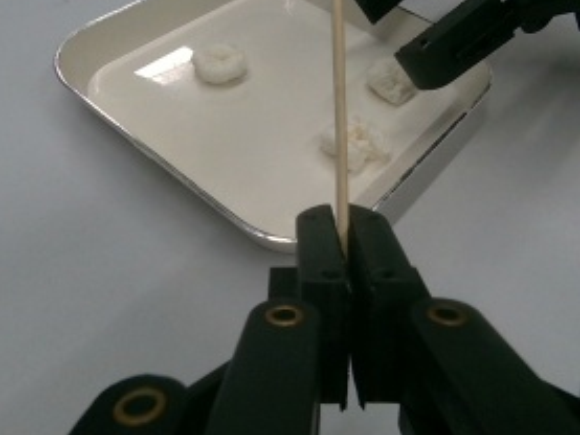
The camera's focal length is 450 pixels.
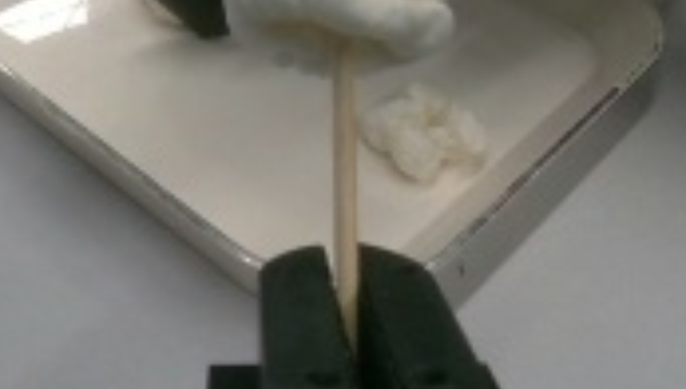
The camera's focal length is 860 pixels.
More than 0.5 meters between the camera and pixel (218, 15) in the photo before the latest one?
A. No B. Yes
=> A.
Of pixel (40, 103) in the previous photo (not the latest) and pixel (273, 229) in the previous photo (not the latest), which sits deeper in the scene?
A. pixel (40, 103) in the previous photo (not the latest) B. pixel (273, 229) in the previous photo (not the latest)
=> A.
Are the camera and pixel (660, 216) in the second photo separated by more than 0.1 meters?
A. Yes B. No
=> A.
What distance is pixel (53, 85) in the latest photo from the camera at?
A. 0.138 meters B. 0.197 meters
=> B.
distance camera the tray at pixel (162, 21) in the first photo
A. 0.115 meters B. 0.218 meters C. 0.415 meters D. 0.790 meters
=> B.
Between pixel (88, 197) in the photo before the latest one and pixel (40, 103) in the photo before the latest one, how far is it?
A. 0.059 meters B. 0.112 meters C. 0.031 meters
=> A.
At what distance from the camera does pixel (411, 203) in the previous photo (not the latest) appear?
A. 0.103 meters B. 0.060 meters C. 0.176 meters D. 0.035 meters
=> C.
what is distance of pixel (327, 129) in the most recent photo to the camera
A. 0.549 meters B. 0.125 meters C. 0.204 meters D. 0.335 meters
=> C.
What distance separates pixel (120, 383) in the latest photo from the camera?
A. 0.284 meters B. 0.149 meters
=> B.
